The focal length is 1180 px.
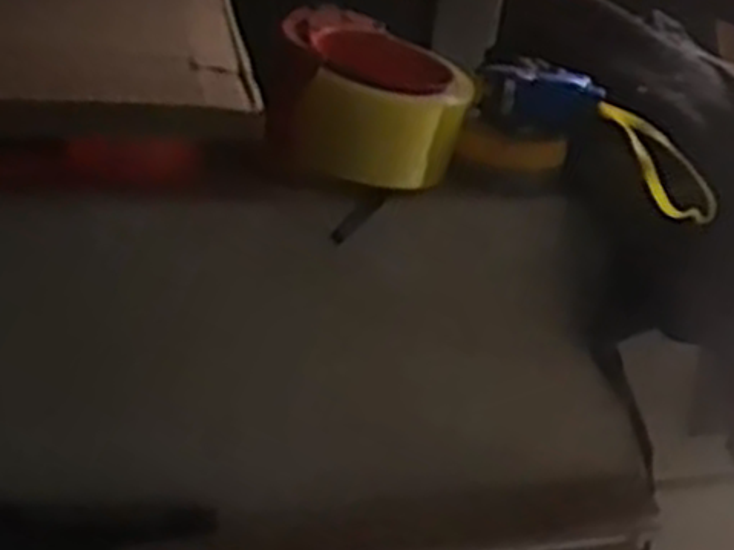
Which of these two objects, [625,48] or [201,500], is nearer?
[201,500]

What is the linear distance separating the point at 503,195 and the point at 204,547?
25.8 cm

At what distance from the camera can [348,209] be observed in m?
0.63

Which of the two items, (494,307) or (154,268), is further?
(494,307)

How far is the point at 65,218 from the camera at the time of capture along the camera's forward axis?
58.0 centimetres

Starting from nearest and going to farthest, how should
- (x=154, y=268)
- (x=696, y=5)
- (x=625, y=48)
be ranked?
(x=154, y=268), (x=625, y=48), (x=696, y=5)

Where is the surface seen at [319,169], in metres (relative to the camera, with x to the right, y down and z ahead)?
(-0.024, -0.054, 0.612)

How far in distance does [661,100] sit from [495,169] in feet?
0.36

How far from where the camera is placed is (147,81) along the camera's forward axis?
0.44 m

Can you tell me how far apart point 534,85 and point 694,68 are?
0.392 ft

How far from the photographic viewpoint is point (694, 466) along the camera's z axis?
29.88 inches

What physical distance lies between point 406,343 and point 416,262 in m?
0.05

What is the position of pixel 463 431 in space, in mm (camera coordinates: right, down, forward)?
(57, 92, 688)

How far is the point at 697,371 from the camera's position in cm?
73.5

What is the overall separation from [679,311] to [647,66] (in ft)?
0.49

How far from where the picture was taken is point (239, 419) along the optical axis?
0.63 m

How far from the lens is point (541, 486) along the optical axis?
0.71 meters

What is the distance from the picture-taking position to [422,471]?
0.68 m

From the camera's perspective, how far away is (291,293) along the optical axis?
0.63m

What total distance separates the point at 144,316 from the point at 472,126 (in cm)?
21.0

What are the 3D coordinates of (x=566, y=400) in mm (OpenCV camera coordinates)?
(119, 75, 701)

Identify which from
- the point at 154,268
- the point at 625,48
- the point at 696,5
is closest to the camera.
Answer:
the point at 154,268
